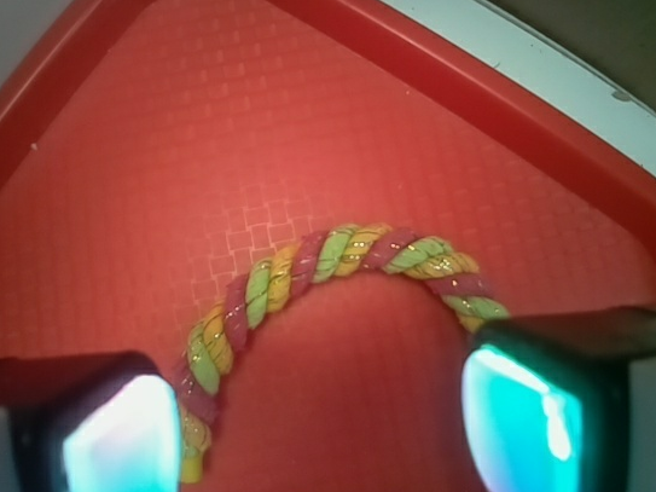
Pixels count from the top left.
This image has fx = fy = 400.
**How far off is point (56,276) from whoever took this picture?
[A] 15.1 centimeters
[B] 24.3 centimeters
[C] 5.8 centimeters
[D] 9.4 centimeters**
[A]

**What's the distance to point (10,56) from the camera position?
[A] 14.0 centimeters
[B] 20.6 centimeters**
[A]

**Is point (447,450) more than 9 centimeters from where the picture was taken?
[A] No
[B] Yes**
[B]

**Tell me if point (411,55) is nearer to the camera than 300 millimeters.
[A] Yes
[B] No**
[A]

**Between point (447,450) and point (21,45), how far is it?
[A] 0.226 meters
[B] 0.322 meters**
[A]

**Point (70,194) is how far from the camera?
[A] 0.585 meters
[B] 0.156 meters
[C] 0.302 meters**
[B]

